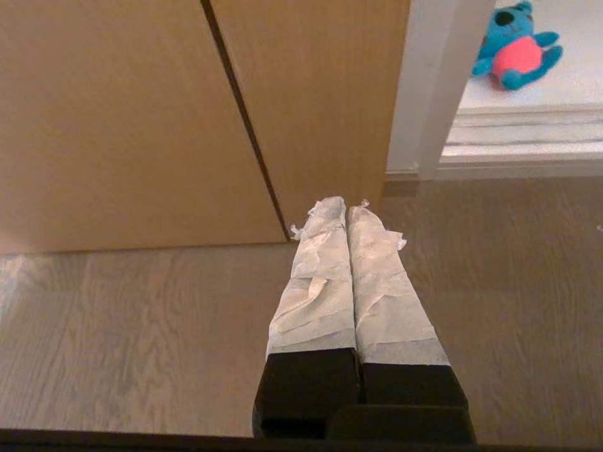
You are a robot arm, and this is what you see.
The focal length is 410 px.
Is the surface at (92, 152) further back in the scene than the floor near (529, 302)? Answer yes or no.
no
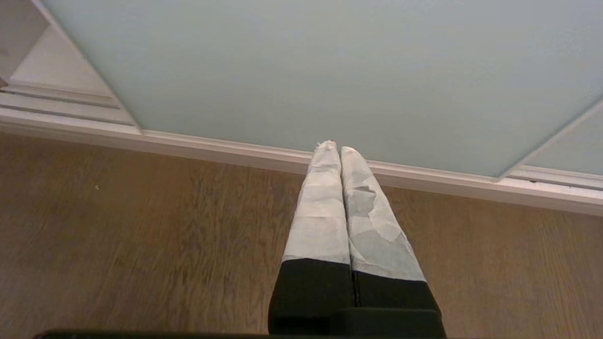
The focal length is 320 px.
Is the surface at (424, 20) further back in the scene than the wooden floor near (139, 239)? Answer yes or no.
no
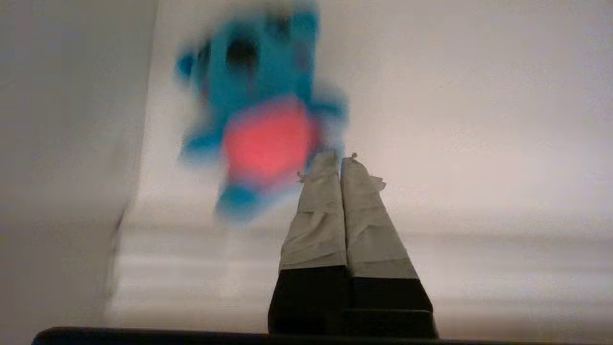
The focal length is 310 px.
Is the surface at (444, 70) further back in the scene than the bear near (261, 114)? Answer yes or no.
yes
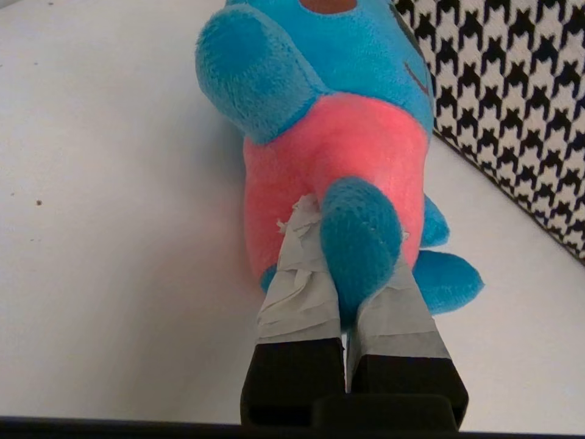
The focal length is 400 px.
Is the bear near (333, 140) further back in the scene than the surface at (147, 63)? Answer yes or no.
no
